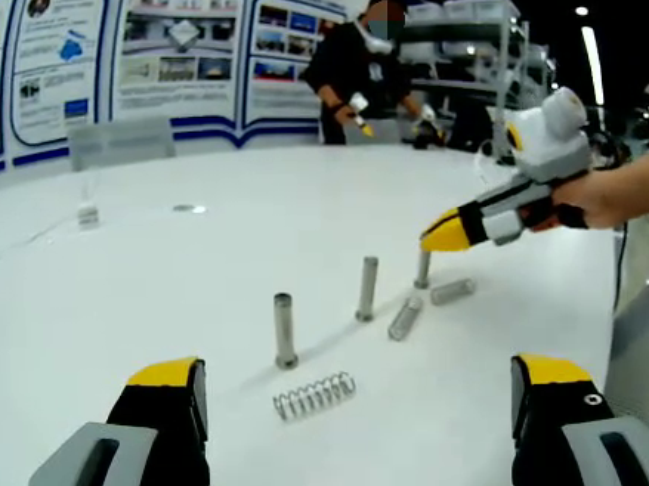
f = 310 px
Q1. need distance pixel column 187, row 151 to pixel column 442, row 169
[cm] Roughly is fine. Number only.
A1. 177

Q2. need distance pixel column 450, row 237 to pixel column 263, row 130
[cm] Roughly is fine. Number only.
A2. 232

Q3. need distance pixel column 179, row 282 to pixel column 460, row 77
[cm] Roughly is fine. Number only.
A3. 255

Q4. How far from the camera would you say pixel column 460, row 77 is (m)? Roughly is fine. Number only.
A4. 2.08

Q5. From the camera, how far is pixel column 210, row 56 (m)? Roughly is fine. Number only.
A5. 1.82

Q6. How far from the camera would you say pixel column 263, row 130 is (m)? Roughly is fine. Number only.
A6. 2.33

